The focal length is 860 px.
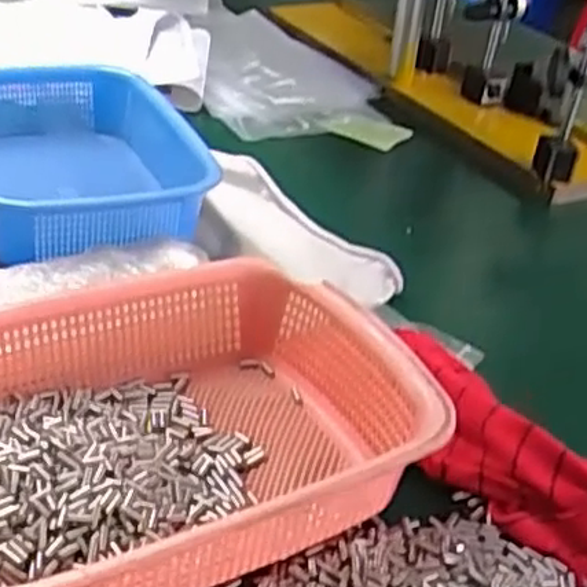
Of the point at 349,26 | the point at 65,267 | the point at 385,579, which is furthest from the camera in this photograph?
the point at 349,26

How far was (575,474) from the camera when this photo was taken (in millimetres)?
508

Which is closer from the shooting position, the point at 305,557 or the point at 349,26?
the point at 305,557

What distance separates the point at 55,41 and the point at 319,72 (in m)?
0.353

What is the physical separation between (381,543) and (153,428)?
16.0 cm

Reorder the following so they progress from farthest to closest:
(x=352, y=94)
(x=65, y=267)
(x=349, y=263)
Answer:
(x=352, y=94), (x=349, y=263), (x=65, y=267)

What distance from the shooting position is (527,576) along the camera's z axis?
0.469 m

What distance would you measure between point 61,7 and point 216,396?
0.812m

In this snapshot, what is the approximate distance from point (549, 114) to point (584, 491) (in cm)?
65.5

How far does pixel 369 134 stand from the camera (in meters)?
1.002

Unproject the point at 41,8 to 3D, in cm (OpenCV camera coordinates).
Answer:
(-34.3, -38.4, 119.5)

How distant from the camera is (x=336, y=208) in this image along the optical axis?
0.969 meters

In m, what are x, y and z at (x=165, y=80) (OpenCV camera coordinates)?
(-0.144, -0.237, 0.985)

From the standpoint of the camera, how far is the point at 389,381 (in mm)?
508

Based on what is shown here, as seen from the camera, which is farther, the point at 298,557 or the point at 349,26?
the point at 349,26

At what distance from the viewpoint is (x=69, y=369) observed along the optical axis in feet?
1.800

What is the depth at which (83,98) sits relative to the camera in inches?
34.16

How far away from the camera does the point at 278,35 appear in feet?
4.034

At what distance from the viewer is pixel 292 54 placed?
1.170 metres

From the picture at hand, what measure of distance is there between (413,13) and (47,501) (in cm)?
84.3

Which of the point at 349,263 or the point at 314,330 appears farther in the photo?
the point at 349,263

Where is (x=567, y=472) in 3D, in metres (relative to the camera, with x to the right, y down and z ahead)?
(0.161, 0.106, 0.510)

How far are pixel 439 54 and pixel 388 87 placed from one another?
10.8 cm
